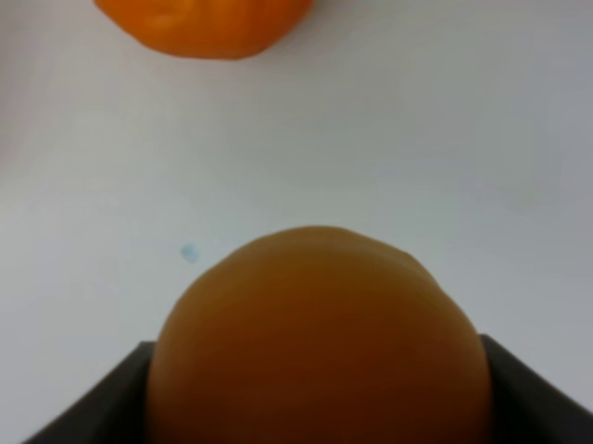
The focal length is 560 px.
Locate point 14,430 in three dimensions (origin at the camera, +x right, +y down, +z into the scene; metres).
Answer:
(-0.042, 0.031, 0.084)

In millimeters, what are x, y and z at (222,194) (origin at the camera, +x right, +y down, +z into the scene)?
(-28, -12, 216)

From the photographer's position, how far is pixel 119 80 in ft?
0.659

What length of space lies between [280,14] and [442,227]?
0.360 feet

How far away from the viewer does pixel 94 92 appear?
20.2 centimetres

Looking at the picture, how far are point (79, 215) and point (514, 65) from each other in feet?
0.564

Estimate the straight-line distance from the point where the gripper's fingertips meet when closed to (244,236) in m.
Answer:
0.109

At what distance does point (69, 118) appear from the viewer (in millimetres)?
205

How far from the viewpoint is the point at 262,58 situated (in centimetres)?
20.0

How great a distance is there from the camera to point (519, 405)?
0.102m

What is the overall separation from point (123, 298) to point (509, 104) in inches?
6.61

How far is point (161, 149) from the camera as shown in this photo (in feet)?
0.688

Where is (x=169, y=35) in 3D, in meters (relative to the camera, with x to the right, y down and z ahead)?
(-0.035, -0.053, 0.158)

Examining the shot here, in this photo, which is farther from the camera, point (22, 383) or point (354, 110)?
point (22, 383)

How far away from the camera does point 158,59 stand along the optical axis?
0.199 m

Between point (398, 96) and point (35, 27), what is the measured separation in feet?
0.425

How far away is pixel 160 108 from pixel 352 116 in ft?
0.231

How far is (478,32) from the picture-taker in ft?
0.656

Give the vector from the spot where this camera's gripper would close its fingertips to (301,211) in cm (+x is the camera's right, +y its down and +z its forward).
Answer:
(-0.2, -3.6, 10.0)

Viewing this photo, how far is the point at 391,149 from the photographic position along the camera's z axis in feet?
0.698

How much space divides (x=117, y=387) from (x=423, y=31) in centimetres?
15.7

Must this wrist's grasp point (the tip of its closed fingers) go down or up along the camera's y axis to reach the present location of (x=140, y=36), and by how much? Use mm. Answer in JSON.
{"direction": "up", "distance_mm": 85}

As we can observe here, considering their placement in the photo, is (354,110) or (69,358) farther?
(69,358)

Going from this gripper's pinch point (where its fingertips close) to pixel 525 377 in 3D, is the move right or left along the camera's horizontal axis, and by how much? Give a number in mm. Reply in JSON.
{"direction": "right", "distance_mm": 39}
